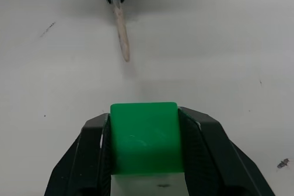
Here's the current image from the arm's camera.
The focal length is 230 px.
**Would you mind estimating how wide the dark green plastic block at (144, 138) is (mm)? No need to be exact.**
Around 26 mm, I'd say.

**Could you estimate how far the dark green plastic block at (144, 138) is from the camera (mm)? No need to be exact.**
Somewhere near 85 mm.

